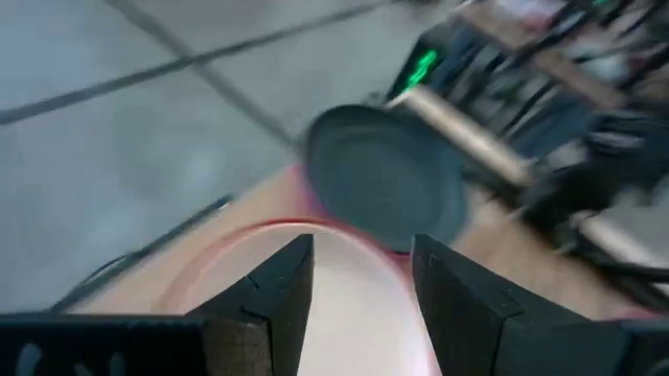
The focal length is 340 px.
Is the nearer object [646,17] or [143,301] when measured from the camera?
[143,301]

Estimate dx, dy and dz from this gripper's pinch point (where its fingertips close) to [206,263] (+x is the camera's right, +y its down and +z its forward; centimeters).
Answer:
(-10.1, 3.2, 12.5)

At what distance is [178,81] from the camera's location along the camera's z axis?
1.782 m

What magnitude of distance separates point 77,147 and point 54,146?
76 millimetres

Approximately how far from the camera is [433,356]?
0.821 ft

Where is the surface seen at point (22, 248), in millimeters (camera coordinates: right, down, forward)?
(-1009, 184, 1076)

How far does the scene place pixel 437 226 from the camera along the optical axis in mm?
353

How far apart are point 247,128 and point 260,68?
1.897ft

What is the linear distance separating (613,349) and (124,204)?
4.897ft

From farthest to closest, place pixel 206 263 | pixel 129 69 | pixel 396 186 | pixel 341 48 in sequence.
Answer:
pixel 341 48 → pixel 129 69 → pixel 396 186 → pixel 206 263

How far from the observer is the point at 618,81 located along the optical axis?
4.617ft

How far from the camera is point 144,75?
1730mm

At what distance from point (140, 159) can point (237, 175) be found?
1.322 feet

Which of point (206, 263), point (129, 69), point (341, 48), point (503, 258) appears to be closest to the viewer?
point (206, 263)

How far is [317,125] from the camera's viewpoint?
34.9 centimetres

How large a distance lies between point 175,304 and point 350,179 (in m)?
0.199

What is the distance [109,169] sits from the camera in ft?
4.412

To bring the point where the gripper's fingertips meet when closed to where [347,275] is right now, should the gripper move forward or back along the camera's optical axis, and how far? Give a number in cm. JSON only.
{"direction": "forward", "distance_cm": 18.6}

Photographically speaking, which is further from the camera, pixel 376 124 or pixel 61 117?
pixel 61 117

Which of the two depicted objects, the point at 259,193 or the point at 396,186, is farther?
the point at 396,186

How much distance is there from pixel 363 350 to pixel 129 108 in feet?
5.616

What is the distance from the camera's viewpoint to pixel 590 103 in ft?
4.357

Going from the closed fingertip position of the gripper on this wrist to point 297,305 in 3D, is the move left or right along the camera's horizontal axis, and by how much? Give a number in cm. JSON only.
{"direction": "left", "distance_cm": 1.9}

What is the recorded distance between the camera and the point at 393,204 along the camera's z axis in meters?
0.359

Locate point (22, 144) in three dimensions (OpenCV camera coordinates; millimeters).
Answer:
(-1213, -179, 1293)

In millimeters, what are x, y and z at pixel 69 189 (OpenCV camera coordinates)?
(-994, -5, 1245)

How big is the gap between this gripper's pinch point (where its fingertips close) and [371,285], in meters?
0.195
